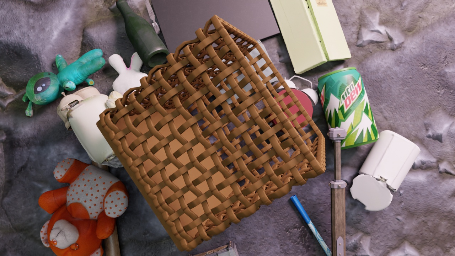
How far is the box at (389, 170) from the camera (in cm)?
61.0
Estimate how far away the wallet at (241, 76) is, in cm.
65.8
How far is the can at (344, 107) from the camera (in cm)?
62.5
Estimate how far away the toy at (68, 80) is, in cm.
65.8
